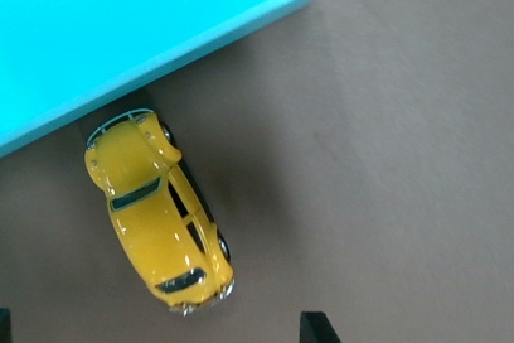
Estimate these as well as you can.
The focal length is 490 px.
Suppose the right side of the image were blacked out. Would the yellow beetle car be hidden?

No

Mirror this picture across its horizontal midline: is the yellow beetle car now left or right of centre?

Left

